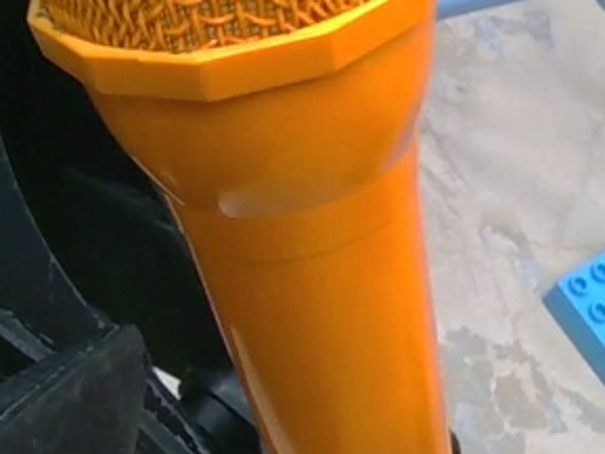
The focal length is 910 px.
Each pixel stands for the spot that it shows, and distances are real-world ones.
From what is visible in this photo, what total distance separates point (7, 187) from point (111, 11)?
6.6cm

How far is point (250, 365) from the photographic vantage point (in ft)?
0.451

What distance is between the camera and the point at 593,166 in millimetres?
496

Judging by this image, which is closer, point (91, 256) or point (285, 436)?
point (285, 436)

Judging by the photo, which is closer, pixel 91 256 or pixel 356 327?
pixel 356 327

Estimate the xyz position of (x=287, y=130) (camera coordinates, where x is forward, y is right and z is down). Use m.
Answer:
(0.099, -0.001, -0.010)

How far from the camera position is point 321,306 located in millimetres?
123

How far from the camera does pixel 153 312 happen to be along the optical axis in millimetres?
210

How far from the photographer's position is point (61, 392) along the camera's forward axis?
11.6cm

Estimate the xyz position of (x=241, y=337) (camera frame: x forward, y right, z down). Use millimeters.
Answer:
(132, -8, 16)

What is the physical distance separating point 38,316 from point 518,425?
0.972ft

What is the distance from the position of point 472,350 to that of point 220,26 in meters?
0.352

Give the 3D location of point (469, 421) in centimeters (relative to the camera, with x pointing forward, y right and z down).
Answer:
(40.6, 7.7, 8.8)

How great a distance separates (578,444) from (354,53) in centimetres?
35.9

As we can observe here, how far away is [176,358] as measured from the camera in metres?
0.215

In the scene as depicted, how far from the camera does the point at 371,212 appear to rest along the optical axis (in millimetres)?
115

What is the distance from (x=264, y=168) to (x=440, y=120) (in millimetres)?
400

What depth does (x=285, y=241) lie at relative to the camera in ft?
0.375

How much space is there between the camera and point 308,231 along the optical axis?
0.372 feet

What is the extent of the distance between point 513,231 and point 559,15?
0.552ft
